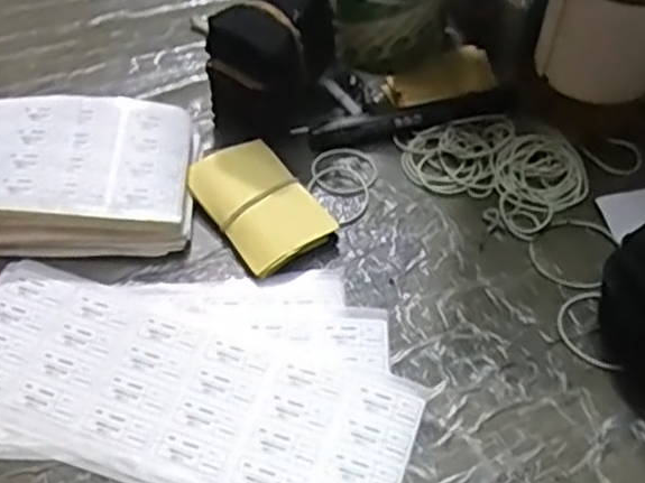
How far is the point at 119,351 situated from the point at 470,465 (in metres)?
0.200

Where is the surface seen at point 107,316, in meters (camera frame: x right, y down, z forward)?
(-0.125, 0.044, 0.450)

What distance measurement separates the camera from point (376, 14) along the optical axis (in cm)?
52.0

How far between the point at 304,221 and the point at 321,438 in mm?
134

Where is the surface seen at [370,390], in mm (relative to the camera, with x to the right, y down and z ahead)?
(26, 81, 423)

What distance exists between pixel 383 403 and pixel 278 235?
118 mm

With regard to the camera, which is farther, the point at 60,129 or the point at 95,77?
the point at 95,77

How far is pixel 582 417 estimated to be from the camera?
1.369 feet

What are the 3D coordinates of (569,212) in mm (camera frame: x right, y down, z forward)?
(157, -19, 502)

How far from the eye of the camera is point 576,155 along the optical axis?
0.518m

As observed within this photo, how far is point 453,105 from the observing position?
21.45 inches

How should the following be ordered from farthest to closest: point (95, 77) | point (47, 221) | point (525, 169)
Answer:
point (95, 77) > point (525, 169) > point (47, 221)

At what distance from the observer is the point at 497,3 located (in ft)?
2.029

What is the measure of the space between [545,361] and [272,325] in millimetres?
155

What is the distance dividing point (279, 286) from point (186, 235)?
6.6cm

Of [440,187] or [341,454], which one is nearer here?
[341,454]

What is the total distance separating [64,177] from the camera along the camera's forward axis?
1.537ft

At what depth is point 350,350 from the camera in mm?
438

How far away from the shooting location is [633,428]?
414 mm

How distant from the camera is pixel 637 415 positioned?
41.9cm

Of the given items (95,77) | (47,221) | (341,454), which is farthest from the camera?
(95,77)

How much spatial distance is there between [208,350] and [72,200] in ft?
0.405

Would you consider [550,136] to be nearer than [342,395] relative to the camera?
No
